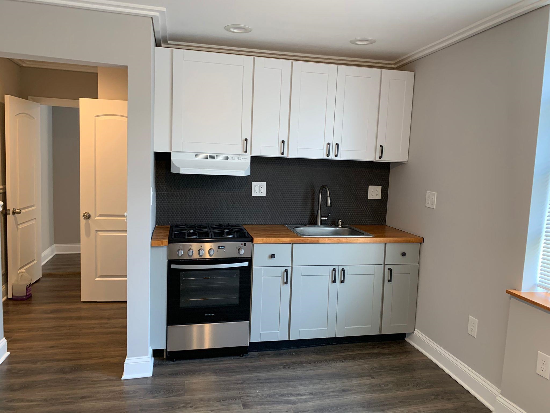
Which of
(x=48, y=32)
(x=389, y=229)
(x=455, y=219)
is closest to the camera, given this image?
(x=48, y=32)

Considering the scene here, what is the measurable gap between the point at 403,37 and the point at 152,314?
2.75 metres

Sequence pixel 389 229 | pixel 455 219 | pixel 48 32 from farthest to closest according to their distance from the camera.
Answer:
pixel 389 229
pixel 455 219
pixel 48 32

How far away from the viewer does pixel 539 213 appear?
237 centimetres

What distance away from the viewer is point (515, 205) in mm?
2443

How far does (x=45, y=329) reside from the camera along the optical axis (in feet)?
11.2

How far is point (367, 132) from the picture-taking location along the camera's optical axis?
11.3 feet

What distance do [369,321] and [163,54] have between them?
2.68 metres

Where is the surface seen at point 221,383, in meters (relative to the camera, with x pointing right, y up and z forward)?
(-0.36, -1.20, 2.73)

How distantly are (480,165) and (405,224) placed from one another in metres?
1.04

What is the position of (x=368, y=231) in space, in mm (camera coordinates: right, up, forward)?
(830, -221, 3584)

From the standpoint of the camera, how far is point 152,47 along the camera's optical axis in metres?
2.79

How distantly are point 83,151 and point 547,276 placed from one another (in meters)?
3.99

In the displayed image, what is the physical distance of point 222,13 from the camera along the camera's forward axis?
8.63ft

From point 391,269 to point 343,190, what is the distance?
2.99 feet

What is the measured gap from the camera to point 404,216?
3668 millimetres

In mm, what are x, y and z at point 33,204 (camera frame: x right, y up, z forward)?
(-2696, 19, 4492)

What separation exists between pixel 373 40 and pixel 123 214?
2.88 metres

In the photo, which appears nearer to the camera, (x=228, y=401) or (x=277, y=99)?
(x=228, y=401)

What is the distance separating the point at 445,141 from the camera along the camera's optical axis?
308cm

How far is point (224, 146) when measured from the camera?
3.20m

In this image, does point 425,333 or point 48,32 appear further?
point 425,333

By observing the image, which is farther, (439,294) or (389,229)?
(389,229)
